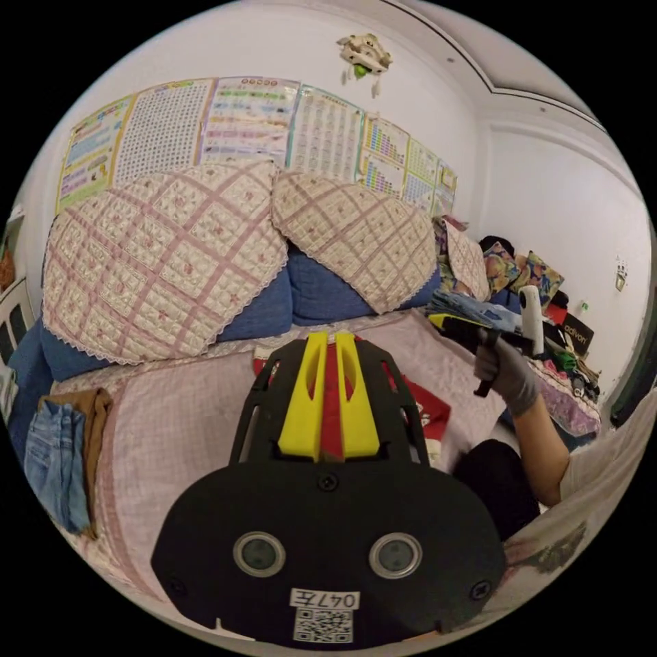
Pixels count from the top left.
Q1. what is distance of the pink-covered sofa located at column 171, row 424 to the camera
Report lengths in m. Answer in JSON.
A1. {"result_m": 0.354}

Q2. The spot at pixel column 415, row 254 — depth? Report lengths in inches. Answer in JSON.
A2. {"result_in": 40.9}

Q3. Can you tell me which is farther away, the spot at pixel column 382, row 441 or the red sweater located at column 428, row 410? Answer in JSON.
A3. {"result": "red sweater located at column 428, row 410"}

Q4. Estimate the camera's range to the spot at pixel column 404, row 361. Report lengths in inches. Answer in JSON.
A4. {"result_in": 28.4}

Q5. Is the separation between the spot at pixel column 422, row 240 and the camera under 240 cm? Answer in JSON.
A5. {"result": true}

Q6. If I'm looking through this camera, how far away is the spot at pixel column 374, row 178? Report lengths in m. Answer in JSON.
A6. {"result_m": 1.153}

